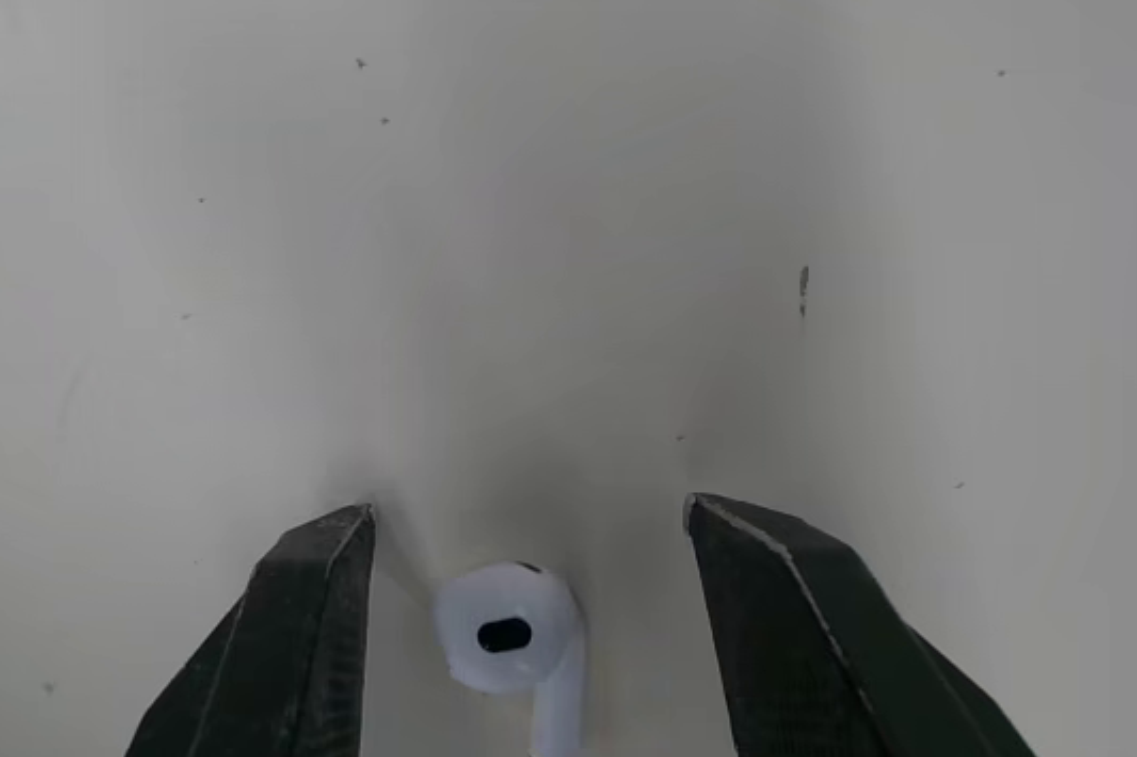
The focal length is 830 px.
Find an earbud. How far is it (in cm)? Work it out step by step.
Location: (508, 621)
Opposite edges: (469, 686), (586, 647)
Apparent size = sqrt((586 - 469)^2 + (686 - 647)^2) = 123 px
Real size ≈ 1.6 cm
Distance from the camera = focal length * real size / apparent size = 830 * 1.6 / 123 = 10.8 cm
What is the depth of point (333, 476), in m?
0.105
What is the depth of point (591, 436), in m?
0.104
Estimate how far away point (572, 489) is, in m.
0.106
